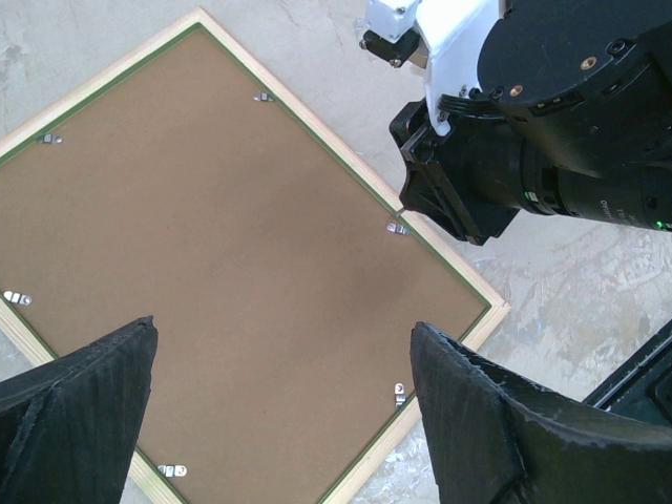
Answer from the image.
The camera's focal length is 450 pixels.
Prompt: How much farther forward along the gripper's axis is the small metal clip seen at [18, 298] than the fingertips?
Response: 5.8 inches

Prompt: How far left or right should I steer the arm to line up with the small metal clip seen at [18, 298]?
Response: left 9.4 inches

